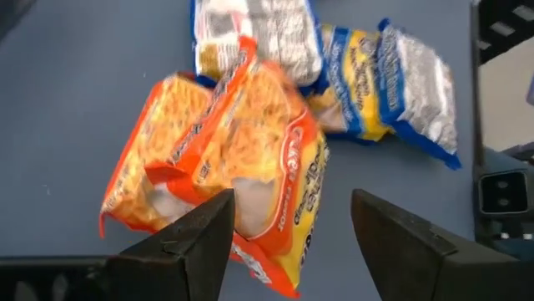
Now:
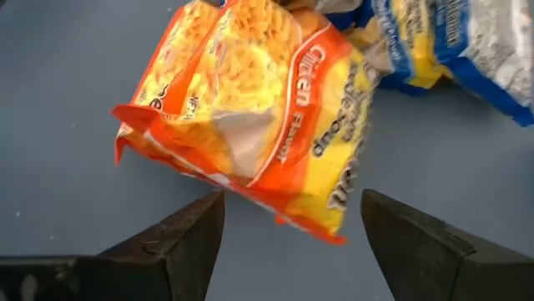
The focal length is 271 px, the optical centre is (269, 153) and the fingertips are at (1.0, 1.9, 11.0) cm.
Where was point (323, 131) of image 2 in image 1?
[299, 203]
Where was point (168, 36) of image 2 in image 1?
[148, 112]
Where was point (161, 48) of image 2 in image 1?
[142, 124]
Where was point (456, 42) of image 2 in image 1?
[396, 106]
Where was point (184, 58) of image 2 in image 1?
[164, 134]
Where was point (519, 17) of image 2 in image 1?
[442, 81]
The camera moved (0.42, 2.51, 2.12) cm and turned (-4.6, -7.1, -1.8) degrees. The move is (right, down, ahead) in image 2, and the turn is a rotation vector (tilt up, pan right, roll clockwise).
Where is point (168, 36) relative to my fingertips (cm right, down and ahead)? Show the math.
In image 1: (148, 112)
Lens distortion: small
Corrected for the turn = (148, 112) rotated by (4.6, 7.1, 1.8) degrees = (186, 89)
Disparity in y = 89 - 36 = 53 px
Pixels from centre = 89 - 153 = -64 px
Depth = (focal length * move down - pixels from centre * move ahead) / disparity = (271 * 2.51 - (-64) * 2.12) / 53 = (680.21 - (-135.68)) / 53 = 815.89 / 53 = 15.4 cm
Right of the camera = (x - centre x) * depth / focal length = (168 - 269) * 15.4 / 271 = -5.7 cm
Down from the camera = (y - centre y) * depth / focal length = (36 - 153) * 15.4 / 271 = -6.6 cm
From the fingertips = (right, down, depth) - fingertips = (-5.7, -6.6, 15.4) - (1.0, 1.9, 11.0) = (-6.7, -8.5, 4.4) cm
Would the fingertips close on that exact spot? no
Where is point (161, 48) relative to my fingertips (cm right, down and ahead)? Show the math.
In image 1: (142, 124)
Lens distortion: small
Corrected for the turn = (142, 124) rotated by (4.6, 7.1, 1.8) degrees = (181, 100)
Disparity in y = 100 - 48 = 52 px
Pixels from centre = 100 - 153 = -53 px
Depth = (focal length * move down - pixels from centre * move ahead) / disparity = (271 * 2.51 - (-53) * 2.12) / 52 = (680.21 - (-112.36)) / 52 = 792.57 / 52 = 15.2 cm
Right of the camera = (x - centre x) * depth / focal length = (161 - 269) * 15.2 / 271 = -6.1 cm
Down from the camera = (y - centre y) * depth / focal length = (48 - 153) * 15.2 / 271 = -5.9 cm
From the fingertips = (right, down, depth) - fingertips = (-6.1, -5.9, 15.2) - (1.0, 1.9, 11.0) = (-7.1, -7.8, 4.2) cm
Would the fingertips close on that exact spot? no
